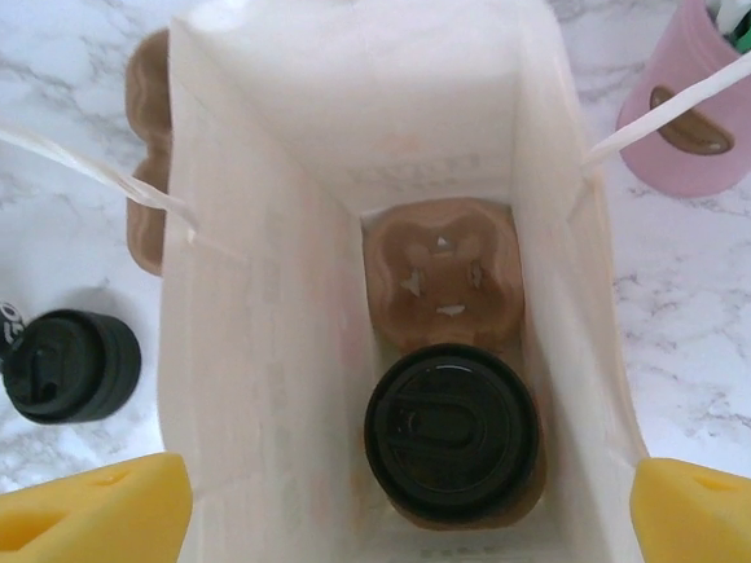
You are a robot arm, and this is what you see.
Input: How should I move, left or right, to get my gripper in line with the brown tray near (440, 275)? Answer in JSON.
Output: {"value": "right"}
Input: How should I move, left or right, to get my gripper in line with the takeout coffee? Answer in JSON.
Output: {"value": "right"}
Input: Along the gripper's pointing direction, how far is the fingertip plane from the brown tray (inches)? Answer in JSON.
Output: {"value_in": 10.8}
